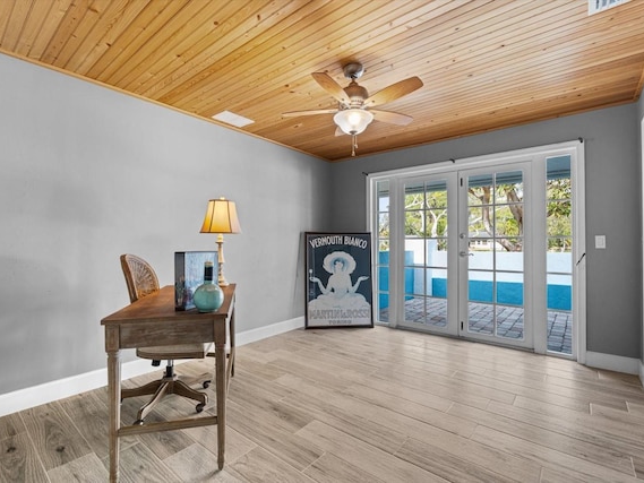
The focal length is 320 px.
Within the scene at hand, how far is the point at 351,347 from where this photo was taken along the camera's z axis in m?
3.51

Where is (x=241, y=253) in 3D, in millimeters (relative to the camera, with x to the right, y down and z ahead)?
(-911, 141, 3666)

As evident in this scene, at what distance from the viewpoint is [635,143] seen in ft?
9.21

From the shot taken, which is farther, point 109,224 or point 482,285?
point 482,285

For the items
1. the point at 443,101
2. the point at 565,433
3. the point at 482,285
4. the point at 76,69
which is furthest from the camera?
the point at 482,285

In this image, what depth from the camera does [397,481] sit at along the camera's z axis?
61.1 inches

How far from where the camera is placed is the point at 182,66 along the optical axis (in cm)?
236

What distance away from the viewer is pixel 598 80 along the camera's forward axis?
98.4 inches

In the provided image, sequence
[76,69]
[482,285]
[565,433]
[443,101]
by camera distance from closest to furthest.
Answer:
1. [565,433]
2. [76,69]
3. [443,101]
4. [482,285]

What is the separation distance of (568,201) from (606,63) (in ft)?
4.63

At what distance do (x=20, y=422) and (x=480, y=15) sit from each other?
3.71 m

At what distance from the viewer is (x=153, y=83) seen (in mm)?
2612

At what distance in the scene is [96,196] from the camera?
8.50 feet

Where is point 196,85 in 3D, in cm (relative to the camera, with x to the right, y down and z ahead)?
(-103, -128, 265)

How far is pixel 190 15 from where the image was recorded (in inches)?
72.3

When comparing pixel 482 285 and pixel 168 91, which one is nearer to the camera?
pixel 168 91

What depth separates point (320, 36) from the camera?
2.00m

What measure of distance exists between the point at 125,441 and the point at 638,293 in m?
4.04

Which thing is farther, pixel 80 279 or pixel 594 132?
pixel 594 132

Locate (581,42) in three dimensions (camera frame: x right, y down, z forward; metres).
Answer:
(1.64, -1.26, 2.04)

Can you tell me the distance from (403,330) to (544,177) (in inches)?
93.8

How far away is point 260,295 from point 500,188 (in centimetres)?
303

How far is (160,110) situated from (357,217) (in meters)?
2.75
